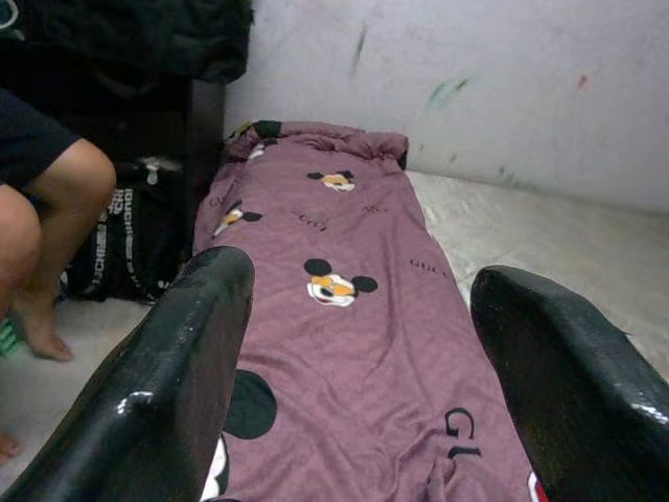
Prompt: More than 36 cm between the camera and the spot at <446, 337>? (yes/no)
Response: Yes.

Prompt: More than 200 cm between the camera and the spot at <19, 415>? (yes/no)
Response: No.

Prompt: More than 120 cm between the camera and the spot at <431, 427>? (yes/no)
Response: No.

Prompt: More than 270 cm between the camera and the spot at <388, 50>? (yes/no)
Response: No.

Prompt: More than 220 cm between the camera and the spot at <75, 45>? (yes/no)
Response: No.

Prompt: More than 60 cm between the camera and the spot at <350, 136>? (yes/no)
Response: Yes.

